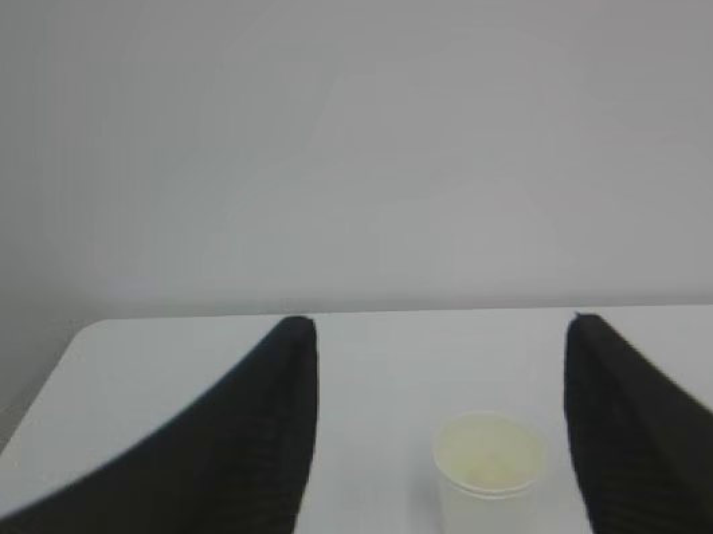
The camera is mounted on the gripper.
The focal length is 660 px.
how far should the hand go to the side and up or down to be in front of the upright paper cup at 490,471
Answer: Right: 3.9 centimeters, then down: 28.4 centimeters.
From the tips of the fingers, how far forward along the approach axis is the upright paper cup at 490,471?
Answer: 26.8 centimeters.
